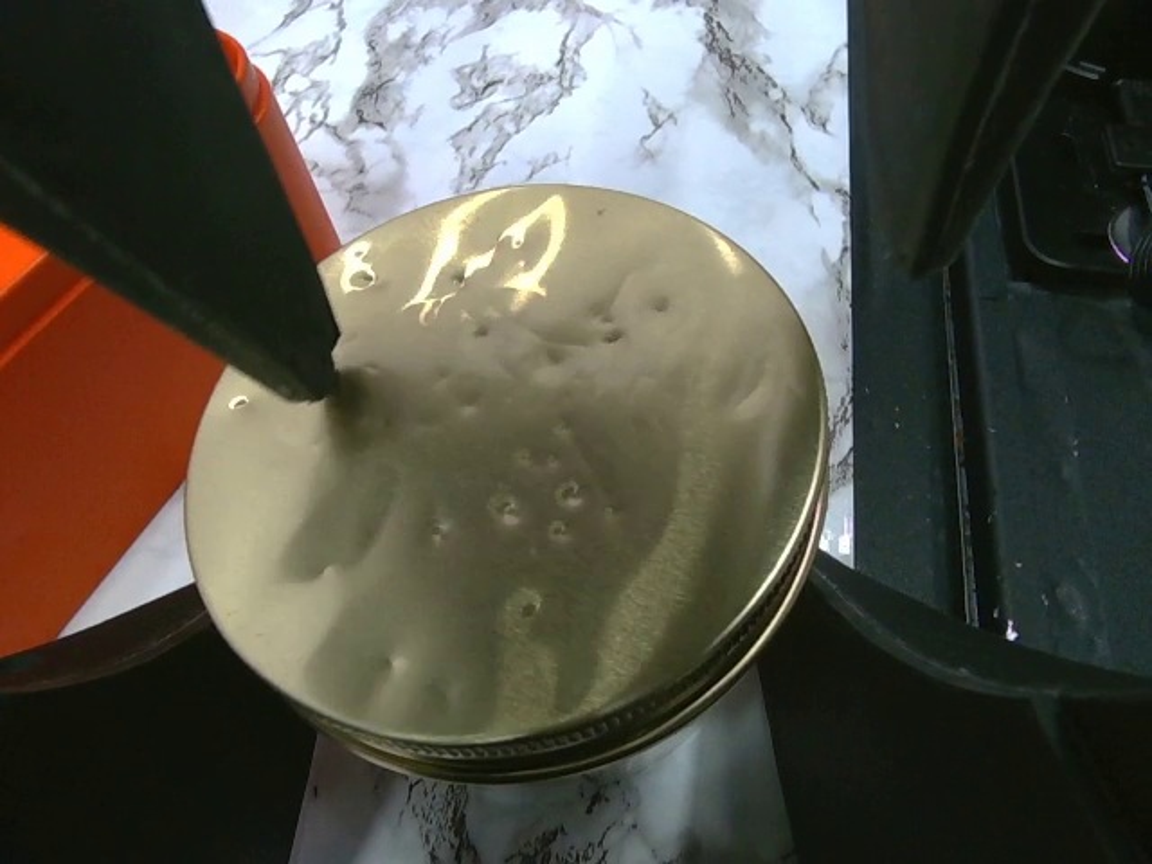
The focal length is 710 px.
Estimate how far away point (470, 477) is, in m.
0.082
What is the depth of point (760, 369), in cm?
8.4
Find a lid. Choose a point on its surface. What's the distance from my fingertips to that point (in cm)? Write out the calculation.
Where the fingertips would meet: at (550, 529), depth ~ 14.9 cm
Lid: at (501, 558), depth ~ 7.7 cm
Ahead = object depth - fingertip depth = 7.7 - 14.9 = -7.2 cm
Right of the fingertips ~ -0.2 cm
Down from the fingertips ~ -0.6 cm
Distance = sqrt(ahead**2 + right**2 + down**2) = sqrt((-7.2)**2 + (-0.2)**2 + (-0.6)**2) = 7.2 cm
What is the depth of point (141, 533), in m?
0.160
